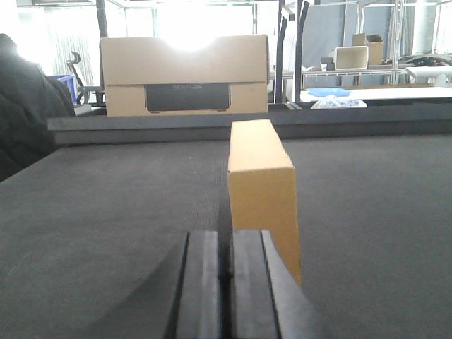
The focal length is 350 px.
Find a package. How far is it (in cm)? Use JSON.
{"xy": [261, 186], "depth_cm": 27.6}
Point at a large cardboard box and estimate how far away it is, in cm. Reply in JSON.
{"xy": [184, 74], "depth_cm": 100.4}
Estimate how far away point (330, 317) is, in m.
0.329
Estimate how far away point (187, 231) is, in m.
0.502
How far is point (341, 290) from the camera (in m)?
0.366
